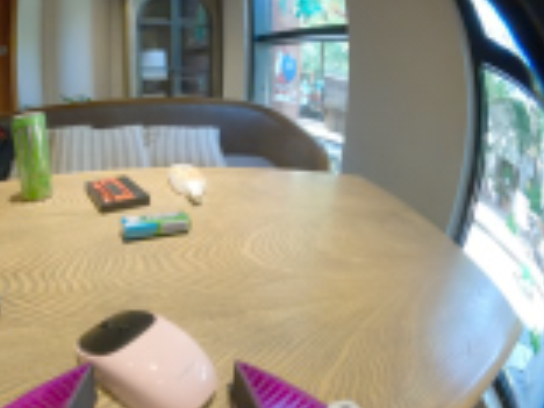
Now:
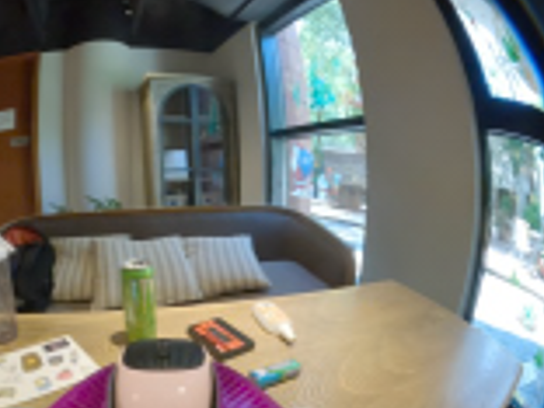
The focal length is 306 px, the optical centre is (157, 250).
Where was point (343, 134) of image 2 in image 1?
[327, 41]
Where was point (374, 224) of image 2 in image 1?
[354, 130]
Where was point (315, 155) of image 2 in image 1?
[299, 60]
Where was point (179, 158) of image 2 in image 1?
[158, 58]
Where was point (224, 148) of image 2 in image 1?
[208, 51]
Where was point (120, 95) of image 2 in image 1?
[100, 2]
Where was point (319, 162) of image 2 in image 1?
[302, 67]
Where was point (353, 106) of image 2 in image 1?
[338, 15]
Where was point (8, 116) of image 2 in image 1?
out of view
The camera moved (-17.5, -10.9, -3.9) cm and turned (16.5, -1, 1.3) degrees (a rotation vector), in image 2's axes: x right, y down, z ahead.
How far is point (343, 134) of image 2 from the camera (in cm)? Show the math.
Match in image 1: (327, 41)
Lens distortion: too large to triangulate
Depth by eye ≈ 159.0 cm
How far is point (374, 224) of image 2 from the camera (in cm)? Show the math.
Match in image 1: (354, 130)
Lens distortion: too large to triangulate
Depth by eye ≈ 124.4 cm
